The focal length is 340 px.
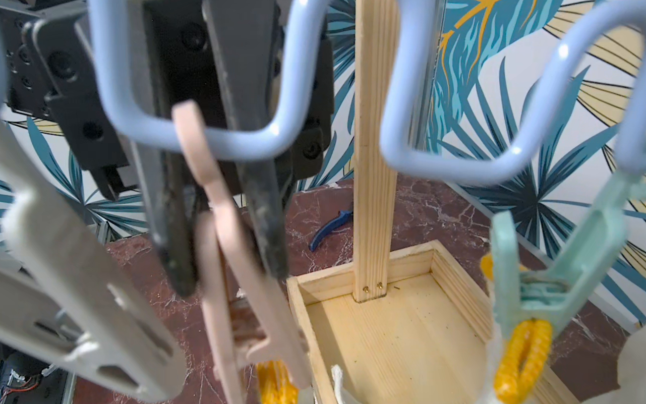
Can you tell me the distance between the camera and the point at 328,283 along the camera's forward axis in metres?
0.49

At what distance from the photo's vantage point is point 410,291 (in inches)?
20.37

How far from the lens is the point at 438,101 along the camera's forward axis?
0.78 meters

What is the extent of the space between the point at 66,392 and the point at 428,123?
824 millimetres

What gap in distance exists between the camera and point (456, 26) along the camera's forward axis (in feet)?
2.28

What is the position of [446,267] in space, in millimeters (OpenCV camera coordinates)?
(171, 88, 501)

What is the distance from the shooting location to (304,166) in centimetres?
14.4

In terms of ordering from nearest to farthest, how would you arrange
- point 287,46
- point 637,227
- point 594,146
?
point 287,46 → point 637,227 → point 594,146

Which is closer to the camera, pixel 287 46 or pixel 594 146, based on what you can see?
pixel 287 46

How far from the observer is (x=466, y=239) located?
24.14 inches

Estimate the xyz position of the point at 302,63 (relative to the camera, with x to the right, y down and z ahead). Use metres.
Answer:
(-0.004, -0.024, 0.066)

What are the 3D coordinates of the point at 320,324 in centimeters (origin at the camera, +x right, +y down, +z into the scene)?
(-0.5, 16.3, 47.5)

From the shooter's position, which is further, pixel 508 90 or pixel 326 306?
pixel 508 90

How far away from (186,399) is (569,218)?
0.60m

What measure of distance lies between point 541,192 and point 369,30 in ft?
1.44

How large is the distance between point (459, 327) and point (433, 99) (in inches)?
19.27

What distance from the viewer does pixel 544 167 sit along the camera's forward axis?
585mm

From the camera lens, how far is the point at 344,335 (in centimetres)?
46.2

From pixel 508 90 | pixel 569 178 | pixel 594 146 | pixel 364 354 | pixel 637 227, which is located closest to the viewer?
pixel 364 354

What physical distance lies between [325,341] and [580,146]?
0.43 m

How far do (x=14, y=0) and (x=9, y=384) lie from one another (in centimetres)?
47.0

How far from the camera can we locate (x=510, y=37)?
0.60 m
